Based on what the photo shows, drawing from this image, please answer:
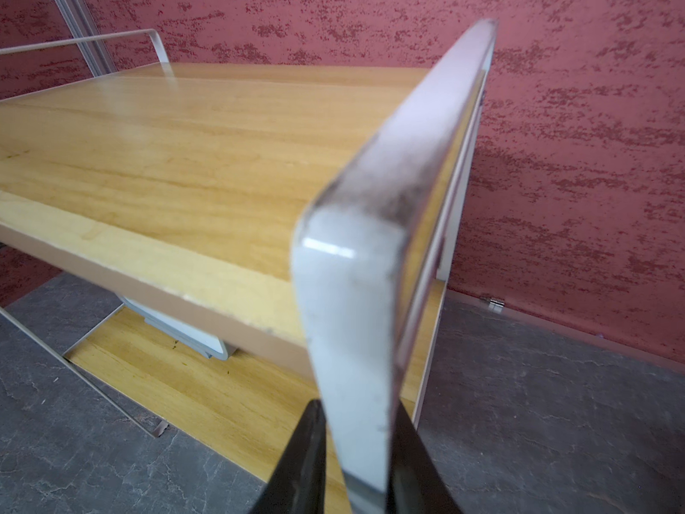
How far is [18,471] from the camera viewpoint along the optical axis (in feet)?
1.14

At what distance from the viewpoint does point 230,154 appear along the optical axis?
0.11 metres

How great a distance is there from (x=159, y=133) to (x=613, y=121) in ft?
1.31

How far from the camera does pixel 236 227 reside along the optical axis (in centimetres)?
7.6

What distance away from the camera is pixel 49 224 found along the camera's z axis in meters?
0.08

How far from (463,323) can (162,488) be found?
1.389 ft

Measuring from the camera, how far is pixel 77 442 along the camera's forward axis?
36.3 cm

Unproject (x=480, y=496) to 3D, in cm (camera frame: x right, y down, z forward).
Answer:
(14.3, 22.9, 29.6)

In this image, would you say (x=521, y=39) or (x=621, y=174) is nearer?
(x=521, y=39)

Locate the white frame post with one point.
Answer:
[344,311]

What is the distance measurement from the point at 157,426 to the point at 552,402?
19.35 inches

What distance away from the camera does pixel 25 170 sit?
0.368ft

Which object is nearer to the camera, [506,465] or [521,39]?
[521,39]

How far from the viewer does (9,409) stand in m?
0.40

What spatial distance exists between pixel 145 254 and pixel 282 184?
40mm

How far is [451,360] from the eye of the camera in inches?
15.81

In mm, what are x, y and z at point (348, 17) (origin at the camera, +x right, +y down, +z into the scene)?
(8, -269, 343)

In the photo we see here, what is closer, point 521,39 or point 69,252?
point 69,252
